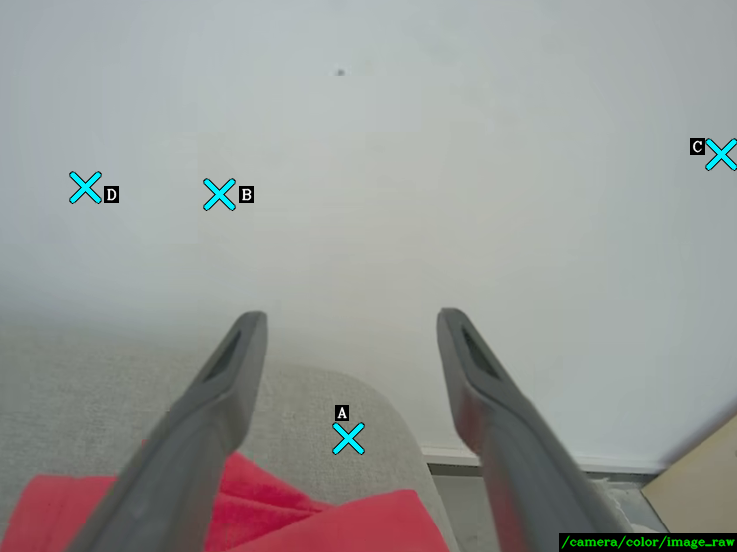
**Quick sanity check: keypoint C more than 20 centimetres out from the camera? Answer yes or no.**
Yes

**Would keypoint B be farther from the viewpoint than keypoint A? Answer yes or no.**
Yes

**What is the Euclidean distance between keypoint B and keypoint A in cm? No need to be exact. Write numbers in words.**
Twenty-three centimetres

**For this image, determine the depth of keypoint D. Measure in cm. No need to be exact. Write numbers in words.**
Thirty-five centimetres

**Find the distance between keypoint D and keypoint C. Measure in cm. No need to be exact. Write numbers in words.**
Sixty-two centimetres

